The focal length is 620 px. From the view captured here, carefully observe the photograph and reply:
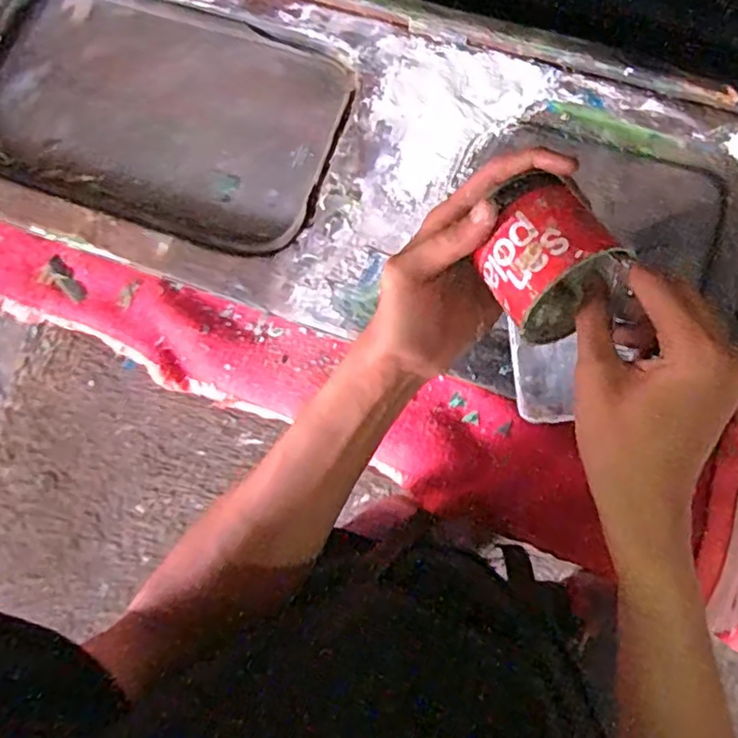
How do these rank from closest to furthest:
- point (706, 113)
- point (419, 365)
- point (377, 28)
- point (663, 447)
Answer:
1. point (663, 447)
2. point (419, 365)
3. point (706, 113)
4. point (377, 28)

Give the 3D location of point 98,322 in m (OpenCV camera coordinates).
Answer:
(-0.306, -0.064, 0.802)

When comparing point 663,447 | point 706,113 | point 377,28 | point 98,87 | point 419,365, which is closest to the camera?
point 663,447

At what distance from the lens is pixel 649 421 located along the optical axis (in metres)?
0.272

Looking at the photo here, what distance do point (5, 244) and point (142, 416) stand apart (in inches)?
28.67

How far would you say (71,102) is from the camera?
761 mm

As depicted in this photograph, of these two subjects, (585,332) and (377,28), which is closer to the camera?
(585,332)

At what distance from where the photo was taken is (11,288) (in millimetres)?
828

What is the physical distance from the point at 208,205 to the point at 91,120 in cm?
18.0

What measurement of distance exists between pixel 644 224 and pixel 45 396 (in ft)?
4.560

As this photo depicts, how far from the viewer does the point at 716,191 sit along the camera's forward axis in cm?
56.7

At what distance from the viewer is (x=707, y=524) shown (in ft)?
1.946

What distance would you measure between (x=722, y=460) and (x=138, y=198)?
68.7 cm

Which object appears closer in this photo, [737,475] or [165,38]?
[737,475]

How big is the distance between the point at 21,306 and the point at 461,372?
1.813ft

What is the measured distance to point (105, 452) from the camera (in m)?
1.533

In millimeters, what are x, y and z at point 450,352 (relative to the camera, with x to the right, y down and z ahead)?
(51, -12, 367)

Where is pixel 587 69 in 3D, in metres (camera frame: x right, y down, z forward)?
(0.237, -0.324, 0.598)

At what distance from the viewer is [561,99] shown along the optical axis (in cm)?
61.2

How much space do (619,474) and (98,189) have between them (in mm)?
676

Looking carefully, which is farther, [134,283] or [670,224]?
[134,283]

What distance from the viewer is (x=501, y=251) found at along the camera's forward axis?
0.300 m

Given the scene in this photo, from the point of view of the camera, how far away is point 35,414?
5.110 ft
